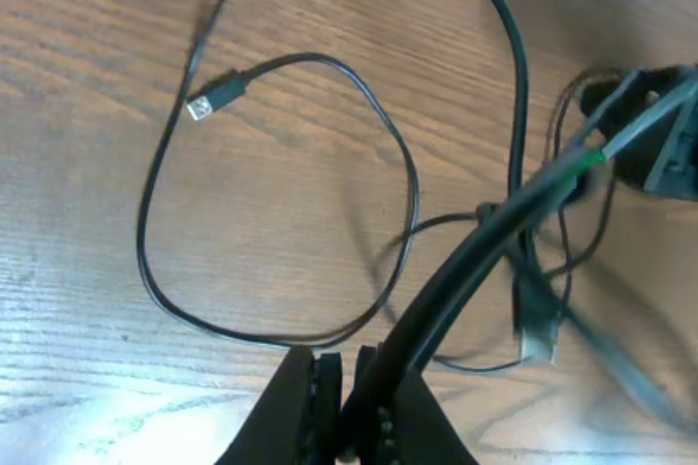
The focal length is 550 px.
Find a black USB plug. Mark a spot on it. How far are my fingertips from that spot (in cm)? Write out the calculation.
Where the fingertips would meet: pixel (340, 376), depth ≈ 9.5 cm
Black USB plug: pixel (225, 88), depth ≈ 37.4 cm
Forward = object depth - fingertip depth = 37.4 - 9.5 = 27.9 cm
Right of the fingertips ≈ -8.2 cm
Down from the fingertips ≈ -9.8 cm
Straight-line distance = √(forward² + right² + down²) = √(27.9² + (-8.2)² + (-9.8)²) = 30.7 cm
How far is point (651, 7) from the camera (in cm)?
55.6
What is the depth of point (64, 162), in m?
0.338
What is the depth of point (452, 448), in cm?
6.2
